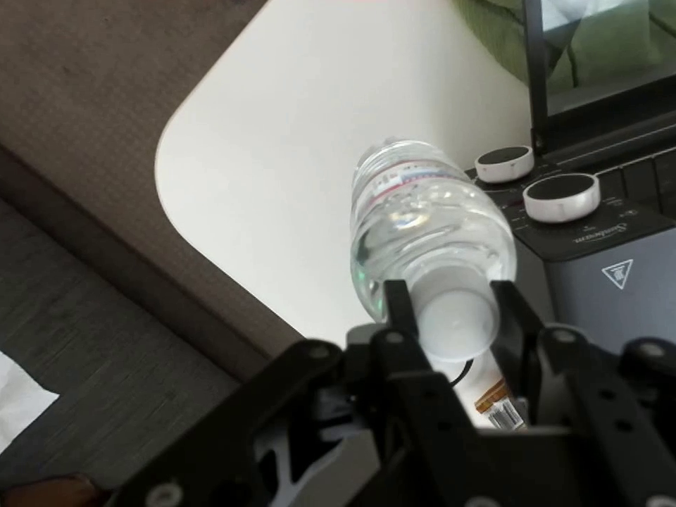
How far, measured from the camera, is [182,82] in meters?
1.126

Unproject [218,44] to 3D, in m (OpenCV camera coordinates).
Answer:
(-0.251, -0.443, 1.106)

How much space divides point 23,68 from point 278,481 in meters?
1.278

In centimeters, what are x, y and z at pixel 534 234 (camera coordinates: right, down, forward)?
(11.2, -1.1, 29.0)

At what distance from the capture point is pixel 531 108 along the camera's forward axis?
0.404 m

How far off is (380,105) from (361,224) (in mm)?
257

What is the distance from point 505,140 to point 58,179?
1062 millimetres

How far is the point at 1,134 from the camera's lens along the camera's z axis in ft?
3.757

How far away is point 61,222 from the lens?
103.0 cm

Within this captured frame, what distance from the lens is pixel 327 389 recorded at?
11.3cm

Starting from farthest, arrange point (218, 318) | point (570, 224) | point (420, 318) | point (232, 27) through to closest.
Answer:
1. point (218, 318)
2. point (232, 27)
3. point (570, 224)
4. point (420, 318)

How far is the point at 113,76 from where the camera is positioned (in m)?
1.121

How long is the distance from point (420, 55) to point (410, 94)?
31 mm

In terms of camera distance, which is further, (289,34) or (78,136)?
(78,136)

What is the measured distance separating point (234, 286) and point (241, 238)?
0.845 m

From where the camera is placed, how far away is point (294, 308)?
47.6 cm

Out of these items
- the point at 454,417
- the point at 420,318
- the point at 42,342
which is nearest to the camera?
the point at 454,417

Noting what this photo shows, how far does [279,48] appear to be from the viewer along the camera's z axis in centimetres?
41.5

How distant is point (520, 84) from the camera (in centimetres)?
43.2

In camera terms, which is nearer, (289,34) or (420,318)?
(420,318)

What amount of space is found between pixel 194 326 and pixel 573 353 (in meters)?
1.071

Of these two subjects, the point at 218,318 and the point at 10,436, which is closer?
the point at 10,436

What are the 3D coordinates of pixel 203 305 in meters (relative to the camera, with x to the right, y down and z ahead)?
(-0.330, 0.130, 1.288)
